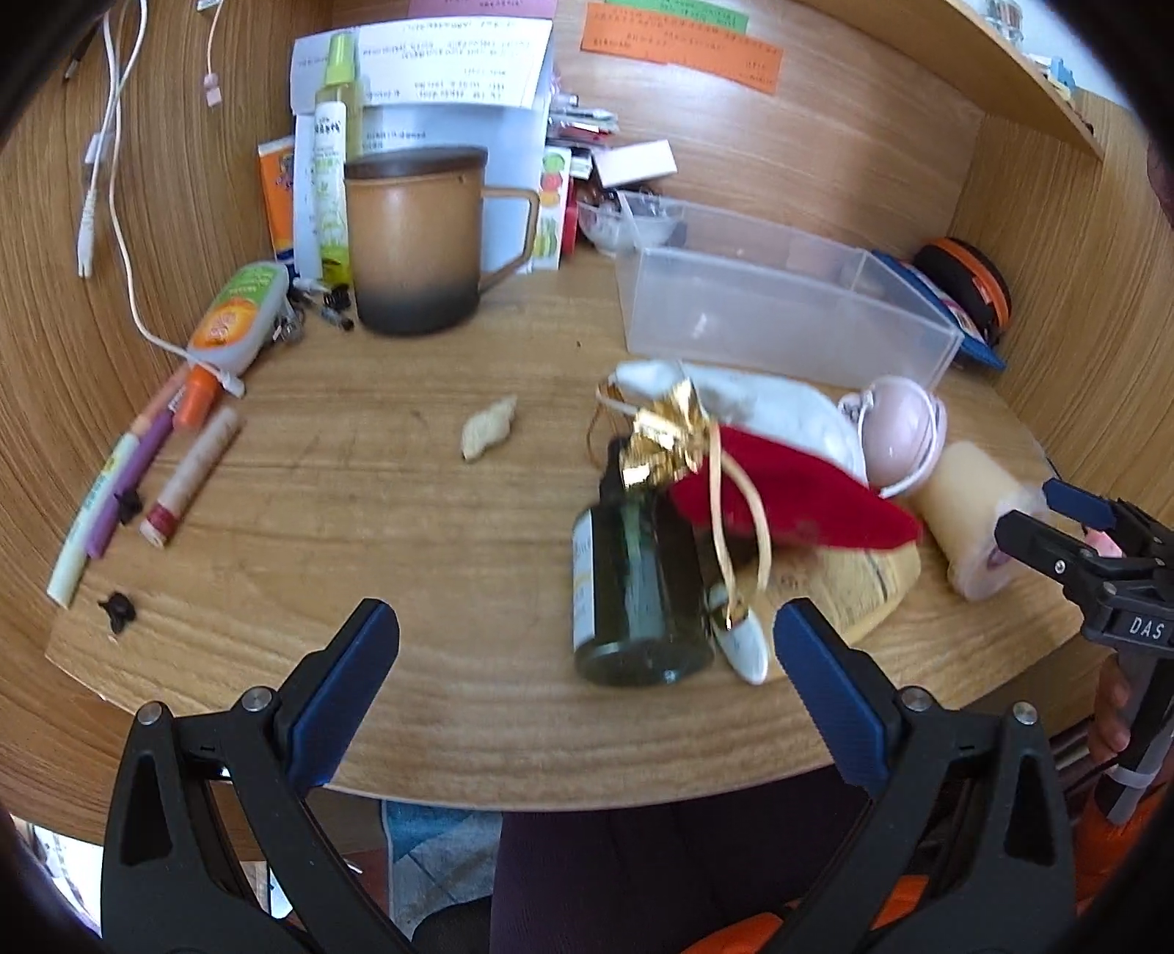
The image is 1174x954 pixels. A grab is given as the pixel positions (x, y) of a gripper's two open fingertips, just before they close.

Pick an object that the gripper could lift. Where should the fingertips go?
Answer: [[469, 416], [514, 454]]

